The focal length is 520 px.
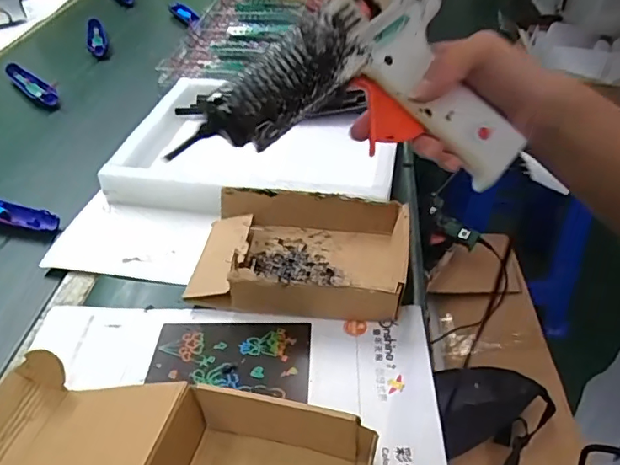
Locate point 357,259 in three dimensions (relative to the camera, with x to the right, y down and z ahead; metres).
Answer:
(0.053, 0.030, 0.566)

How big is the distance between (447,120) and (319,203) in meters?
0.259

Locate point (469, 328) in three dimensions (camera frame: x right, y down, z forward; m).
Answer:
(0.308, 0.186, 0.981)

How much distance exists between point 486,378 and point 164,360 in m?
0.589

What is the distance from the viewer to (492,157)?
0.353 meters

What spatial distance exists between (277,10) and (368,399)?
87.7cm

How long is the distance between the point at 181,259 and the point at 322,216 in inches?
6.42

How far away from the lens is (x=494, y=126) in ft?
1.132

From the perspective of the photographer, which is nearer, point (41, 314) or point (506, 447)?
point (41, 314)

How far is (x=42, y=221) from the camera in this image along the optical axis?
0.624 meters

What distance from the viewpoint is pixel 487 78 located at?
0.333 m

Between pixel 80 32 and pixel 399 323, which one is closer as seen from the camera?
pixel 399 323

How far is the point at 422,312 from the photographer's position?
0.506 m

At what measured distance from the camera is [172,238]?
0.601m

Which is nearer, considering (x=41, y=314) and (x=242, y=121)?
(x=242, y=121)

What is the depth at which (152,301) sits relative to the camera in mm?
533

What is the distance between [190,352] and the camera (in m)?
0.483

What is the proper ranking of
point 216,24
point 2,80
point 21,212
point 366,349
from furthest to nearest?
point 216,24, point 2,80, point 21,212, point 366,349

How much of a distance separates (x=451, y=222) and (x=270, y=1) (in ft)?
1.964

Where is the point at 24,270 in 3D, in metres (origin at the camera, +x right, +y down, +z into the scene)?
(-0.310, 0.042, 0.579)

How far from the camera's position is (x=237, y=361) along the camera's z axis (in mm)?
473

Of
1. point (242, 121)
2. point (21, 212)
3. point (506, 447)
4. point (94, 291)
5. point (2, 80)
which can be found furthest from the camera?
point (2, 80)

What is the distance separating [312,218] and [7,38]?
0.850 metres
